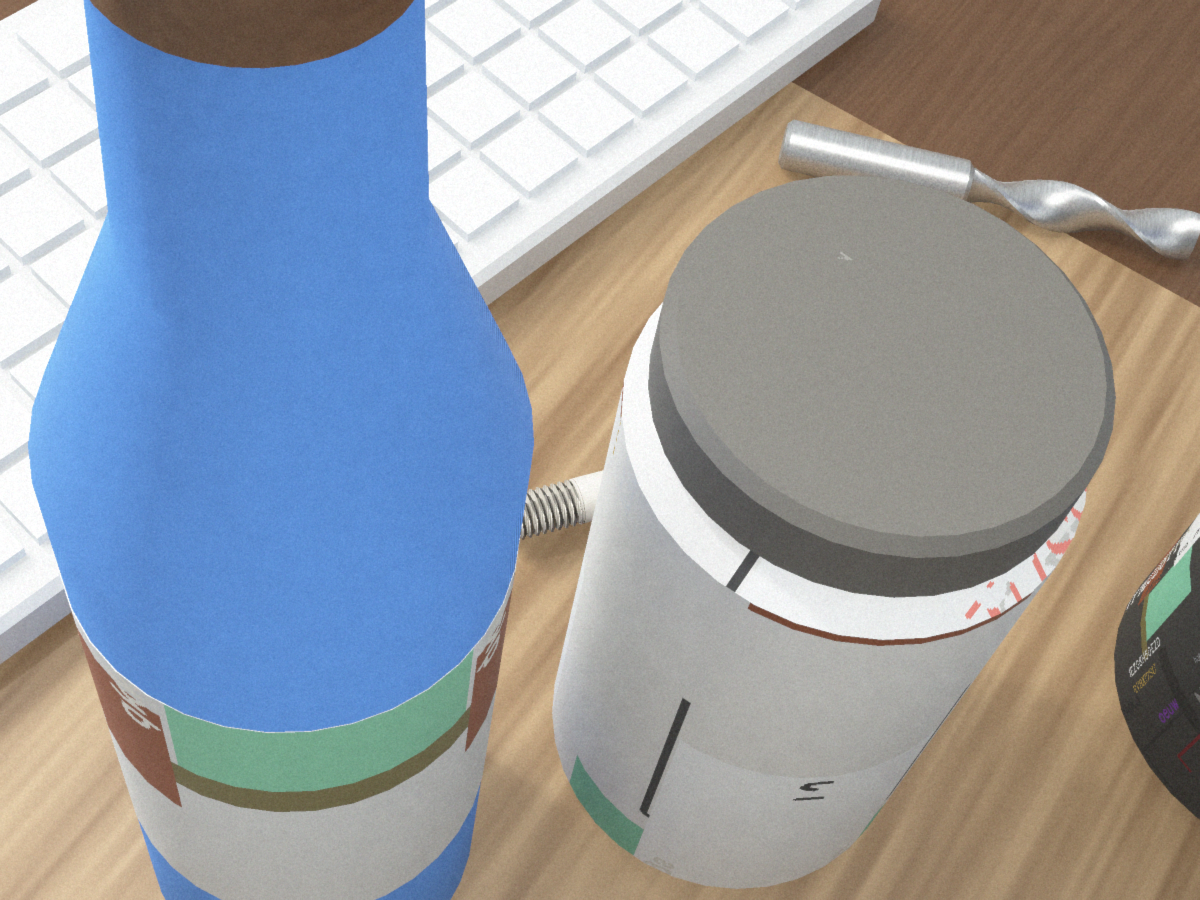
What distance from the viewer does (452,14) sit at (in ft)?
1.366

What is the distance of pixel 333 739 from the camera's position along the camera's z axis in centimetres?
21.6

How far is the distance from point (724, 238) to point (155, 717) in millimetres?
99

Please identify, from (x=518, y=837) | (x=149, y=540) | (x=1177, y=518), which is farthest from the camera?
(x=1177, y=518)

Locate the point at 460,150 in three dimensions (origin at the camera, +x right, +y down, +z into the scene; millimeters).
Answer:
(-32, -69, 394)

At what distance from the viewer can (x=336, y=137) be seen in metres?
0.147

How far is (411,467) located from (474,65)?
247 millimetres

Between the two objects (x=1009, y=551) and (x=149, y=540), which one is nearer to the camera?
(x=149, y=540)

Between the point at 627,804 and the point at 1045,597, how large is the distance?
11.4cm

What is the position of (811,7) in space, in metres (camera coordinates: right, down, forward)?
(0.054, -0.112, 0.437)

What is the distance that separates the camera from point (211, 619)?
0.189m

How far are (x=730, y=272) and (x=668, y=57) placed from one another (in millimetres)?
198

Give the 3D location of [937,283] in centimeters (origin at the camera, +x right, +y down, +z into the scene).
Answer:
(4.7, -2.3, 23.9)

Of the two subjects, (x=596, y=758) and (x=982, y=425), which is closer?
(x=982, y=425)

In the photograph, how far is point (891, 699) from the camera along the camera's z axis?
25.0 cm

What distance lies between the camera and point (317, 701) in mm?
205

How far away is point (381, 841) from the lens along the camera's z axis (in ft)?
0.837

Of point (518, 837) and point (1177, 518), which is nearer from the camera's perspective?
point (518, 837)

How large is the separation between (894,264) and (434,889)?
0.446 ft

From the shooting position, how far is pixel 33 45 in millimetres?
396

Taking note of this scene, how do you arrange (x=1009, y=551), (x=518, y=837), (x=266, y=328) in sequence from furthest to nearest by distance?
(x=518, y=837) → (x=1009, y=551) → (x=266, y=328)

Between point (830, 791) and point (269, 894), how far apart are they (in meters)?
0.091

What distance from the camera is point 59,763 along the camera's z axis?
1.065 ft
